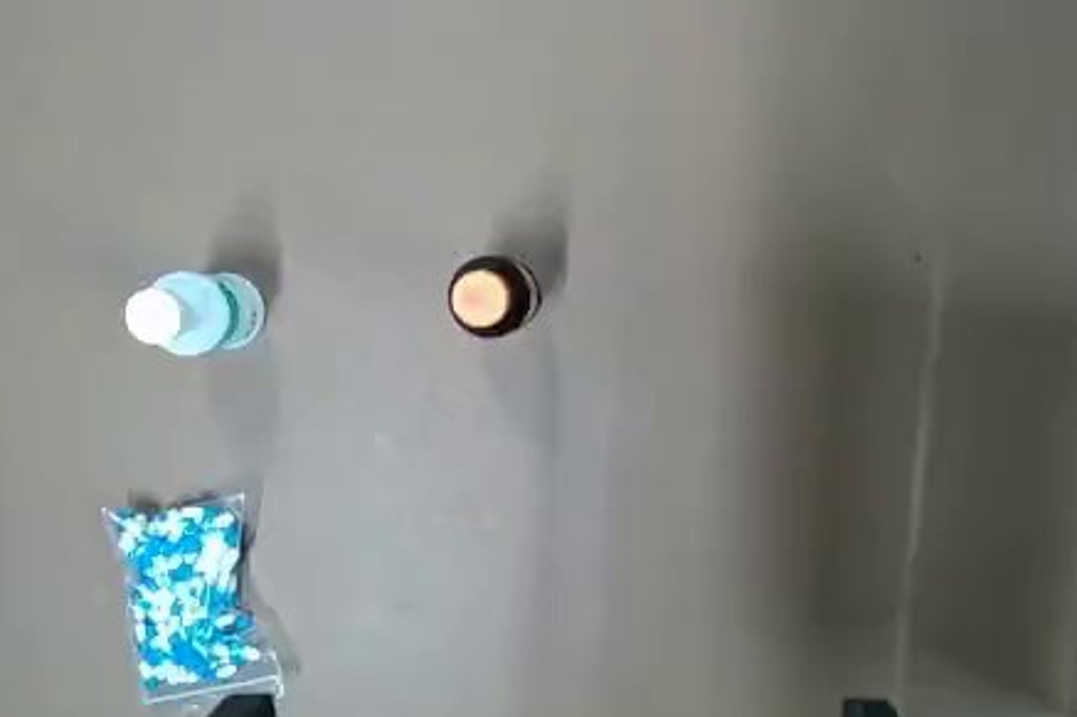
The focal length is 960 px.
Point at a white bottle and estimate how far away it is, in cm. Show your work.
Pixel: (193, 314)
Edge pixels: (194, 272), (194, 356)
Span in the image = 356 − 272 = 84 px
Real span ≈ 4.6 cm
Distance from the camera = focal length × real span ÷ span in the image = 960 × 4.6 ÷ 84 = 52.6 cm
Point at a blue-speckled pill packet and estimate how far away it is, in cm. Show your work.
Pixel: (198, 641)
Edge pixels: (130, 615), (241, 592)
Span in the image = √((241 − 130)² + (615 − 592)²) = 113 px
Real span ≈ 7.2 cm
Distance from the camera = focal length × real span ÷ span in the image = 960 × 7.2 ÷ 113 = 61.2 cm
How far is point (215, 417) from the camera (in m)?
0.60
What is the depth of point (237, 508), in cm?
60.3
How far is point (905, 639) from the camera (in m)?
0.61
